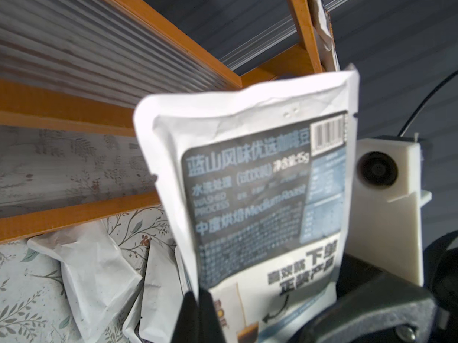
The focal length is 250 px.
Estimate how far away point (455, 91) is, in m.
0.55
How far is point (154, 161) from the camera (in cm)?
7.1
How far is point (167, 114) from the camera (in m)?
0.07
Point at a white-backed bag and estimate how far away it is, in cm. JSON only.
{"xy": [101, 280], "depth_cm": 28.4}
